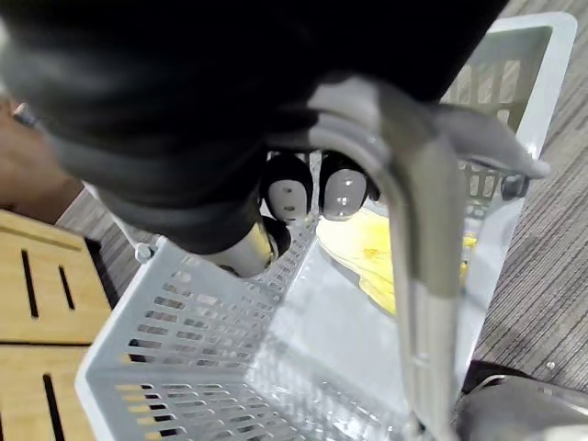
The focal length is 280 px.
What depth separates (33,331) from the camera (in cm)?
82.4

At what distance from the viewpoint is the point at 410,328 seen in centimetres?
8.4

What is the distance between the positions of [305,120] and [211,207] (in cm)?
3.1

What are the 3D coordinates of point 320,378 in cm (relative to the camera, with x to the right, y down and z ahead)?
(4.4, 19.4, 36.3)

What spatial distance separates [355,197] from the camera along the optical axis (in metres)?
0.096

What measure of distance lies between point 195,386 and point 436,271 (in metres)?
0.336

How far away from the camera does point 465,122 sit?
6.9 cm

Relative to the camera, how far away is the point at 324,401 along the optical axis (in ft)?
1.153

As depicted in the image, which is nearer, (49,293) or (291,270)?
(291,270)

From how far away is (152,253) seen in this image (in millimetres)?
274

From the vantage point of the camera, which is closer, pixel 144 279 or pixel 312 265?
pixel 144 279

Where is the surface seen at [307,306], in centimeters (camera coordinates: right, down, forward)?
(3.0, 10.9, 40.0)

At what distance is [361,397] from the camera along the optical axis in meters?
0.340

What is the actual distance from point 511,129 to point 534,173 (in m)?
0.147

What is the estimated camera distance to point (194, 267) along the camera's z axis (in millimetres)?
301

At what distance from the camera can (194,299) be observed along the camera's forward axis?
0.311 meters

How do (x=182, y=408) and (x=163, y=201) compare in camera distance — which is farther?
(x=182, y=408)

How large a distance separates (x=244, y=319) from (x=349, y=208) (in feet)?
1.042

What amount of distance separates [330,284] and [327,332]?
0.064 metres

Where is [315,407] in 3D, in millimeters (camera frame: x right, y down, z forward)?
(37, 224, 352)

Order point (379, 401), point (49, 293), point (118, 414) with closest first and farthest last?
point (118, 414) < point (379, 401) < point (49, 293)

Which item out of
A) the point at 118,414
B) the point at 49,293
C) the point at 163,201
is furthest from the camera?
the point at 49,293

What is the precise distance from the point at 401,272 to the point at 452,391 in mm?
59
